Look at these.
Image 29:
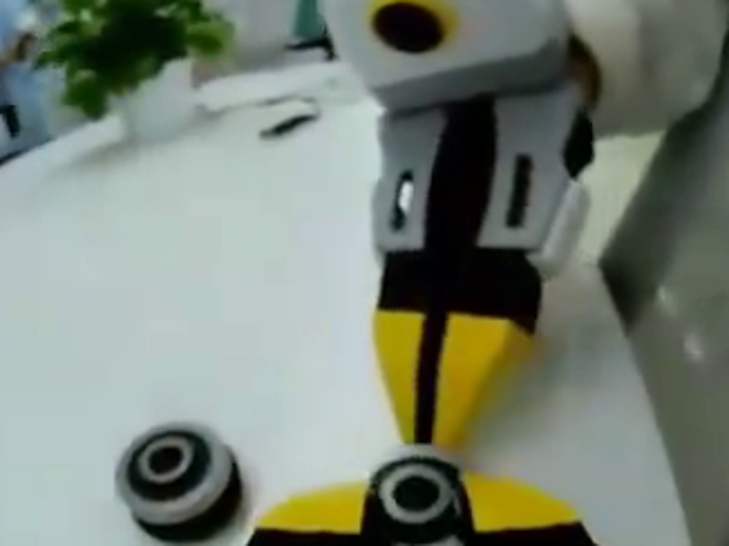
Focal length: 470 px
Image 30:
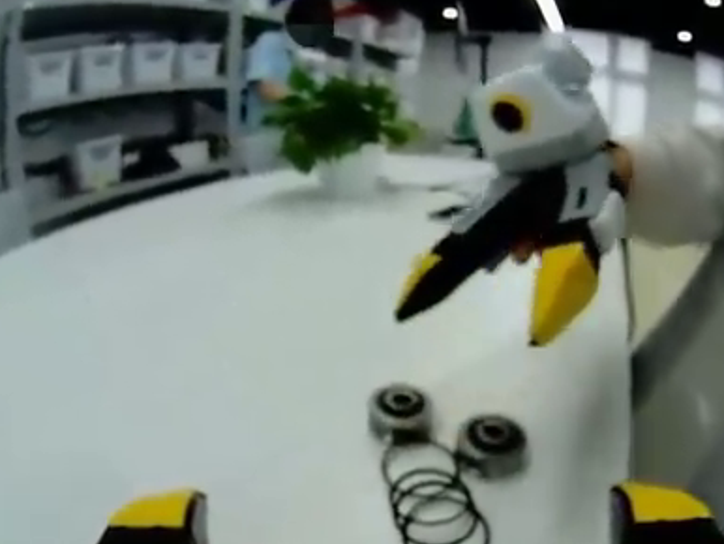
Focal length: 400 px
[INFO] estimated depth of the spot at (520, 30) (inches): 154.5
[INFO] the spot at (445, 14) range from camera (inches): 162.4
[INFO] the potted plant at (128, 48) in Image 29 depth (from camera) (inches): 24.6
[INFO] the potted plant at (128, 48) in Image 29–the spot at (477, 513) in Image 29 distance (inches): 30.7
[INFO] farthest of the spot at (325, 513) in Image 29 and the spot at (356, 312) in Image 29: spot at (356, 312) in Image 29
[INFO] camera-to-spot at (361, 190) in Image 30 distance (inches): 36.5
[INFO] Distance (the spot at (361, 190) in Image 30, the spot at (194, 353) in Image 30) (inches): 26.6
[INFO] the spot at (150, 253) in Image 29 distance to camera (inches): 12.9
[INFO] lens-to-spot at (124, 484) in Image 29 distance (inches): 5.1
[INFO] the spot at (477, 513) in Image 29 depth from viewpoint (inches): 3.5
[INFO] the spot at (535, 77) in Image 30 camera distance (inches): 7.9
